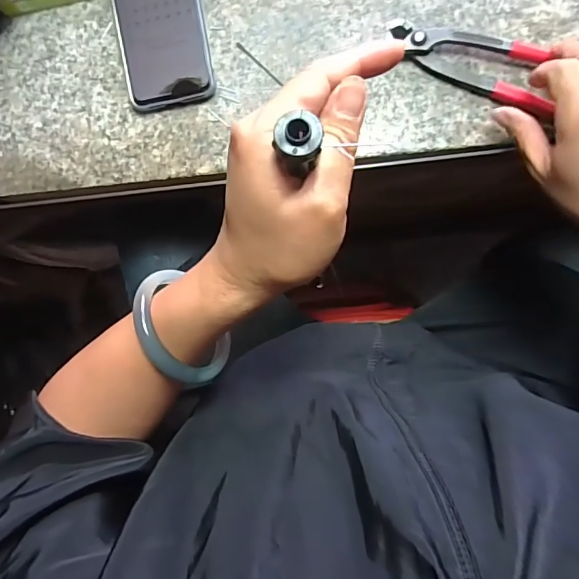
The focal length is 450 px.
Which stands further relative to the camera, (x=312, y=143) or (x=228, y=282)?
(x=228, y=282)

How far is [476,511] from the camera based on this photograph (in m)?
0.249

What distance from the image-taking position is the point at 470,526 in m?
0.240

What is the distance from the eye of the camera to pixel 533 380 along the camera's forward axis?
0.500 meters

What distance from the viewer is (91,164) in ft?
1.229

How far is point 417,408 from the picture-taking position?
1.199ft

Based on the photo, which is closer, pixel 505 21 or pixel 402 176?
pixel 505 21

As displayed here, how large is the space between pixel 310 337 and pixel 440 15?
11.75 inches

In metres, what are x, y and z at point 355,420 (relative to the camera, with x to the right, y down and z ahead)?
(0.041, 0.084, 0.307)

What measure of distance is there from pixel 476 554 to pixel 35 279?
34.34 inches

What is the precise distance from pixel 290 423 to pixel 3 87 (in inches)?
15.36

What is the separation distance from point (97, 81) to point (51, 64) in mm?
50

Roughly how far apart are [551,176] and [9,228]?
0.774 metres

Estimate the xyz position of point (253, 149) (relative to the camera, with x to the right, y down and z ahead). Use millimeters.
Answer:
(-15, -58, 179)

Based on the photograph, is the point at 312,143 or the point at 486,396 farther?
the point at 486,396

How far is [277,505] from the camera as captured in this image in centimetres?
24.5

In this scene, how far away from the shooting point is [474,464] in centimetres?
28.6

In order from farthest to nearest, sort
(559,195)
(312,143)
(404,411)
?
(404,411), (559,195), (312,143)

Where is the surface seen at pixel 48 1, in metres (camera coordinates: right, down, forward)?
(-0.224, -0.268, 0.376)

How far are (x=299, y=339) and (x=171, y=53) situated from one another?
276mm

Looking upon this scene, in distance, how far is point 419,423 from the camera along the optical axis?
33.7cm

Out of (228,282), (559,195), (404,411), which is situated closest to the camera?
(228,282)

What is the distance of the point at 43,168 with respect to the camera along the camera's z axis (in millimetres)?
376
